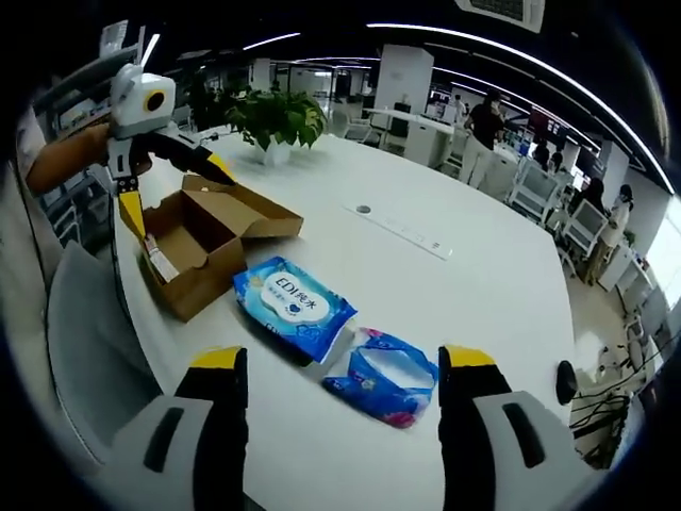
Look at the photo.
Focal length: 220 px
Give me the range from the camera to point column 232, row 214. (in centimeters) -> That's 42.1 cm.
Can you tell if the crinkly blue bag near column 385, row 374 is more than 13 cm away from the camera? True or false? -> true
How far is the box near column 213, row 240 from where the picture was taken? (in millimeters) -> 407 mm, roughly.
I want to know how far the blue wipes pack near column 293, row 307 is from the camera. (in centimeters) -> 30.0 cm.
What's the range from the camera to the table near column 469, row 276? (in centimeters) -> The table near column 469, row 276 sits about 44.4 cm away.
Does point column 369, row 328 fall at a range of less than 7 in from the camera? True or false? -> false
